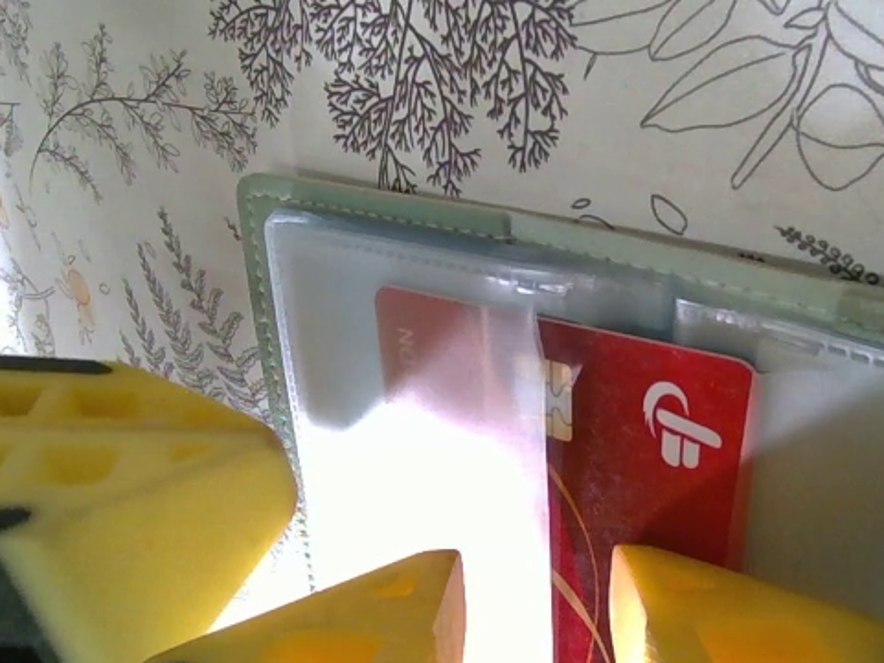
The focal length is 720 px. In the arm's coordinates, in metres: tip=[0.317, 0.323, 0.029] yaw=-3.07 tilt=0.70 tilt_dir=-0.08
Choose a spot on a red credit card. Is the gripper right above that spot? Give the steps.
Red credit card: pixel (664, 419)
Going straight down, the gripper lands at: (580, 546)
Error right in the picture ≈ 0.012 m
Error up in the picture ≈ 0.023 m
Picture right, in the arm's axes = (cos(yaw), sin(yaw)) = (cos(-3.07), sin(-3.07)) = (-0.997, -0.072)
Picture up, in the arm's axes = (-sin(yaw), cos(yaw)) = (0.072, -0.997)
Move = error right × picture right + error up × picture up = 0.012 × (-0.997, -0.072) + 0.023 × (0.072, -0.997) = (-0.010, -0.024) m
New position = tip + move = (0.317, 0.323) + (-0.010, -0.024) = (0.307, 0.299) m
Length of the move = √((-0.010)² + (-0.024)²) = 0.026 m
Lined up (within 0.02 m)? 0.026 ≥ 0.02, so no
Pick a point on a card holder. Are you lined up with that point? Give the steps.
Card holder: pixel (265, 281)
Going straight down, the gripper lands at: (580, 546)
Error right in the picture ≈ -0.079 m
Error up in the picture ≈ 0.024 m
Picture right, in the arm's axes = (cos(yaw), sin(yaw)) = (cos(-3.07), sin(-3.07)) = (-0.997, -0.072)
Picture up, in the arm's axes = (-sin(yaw), cos(yaw)) = (0.072, -0.997)
Move = error right × picture right + error up × picture up = -0.079 × (-0.997, -0.072) + 0.024 × (0.072, -0.997) = (0.080, -0.018) m
New position = tip + move = (0.317, 0.323) + (0.080, -0.018) = (0.397, 0.305) m
Length of the move = √(0.080² + (-0.018)²) = 0.082 m
Lined up (within 0.02 m)? 0.082 ≥ 0.02, so no
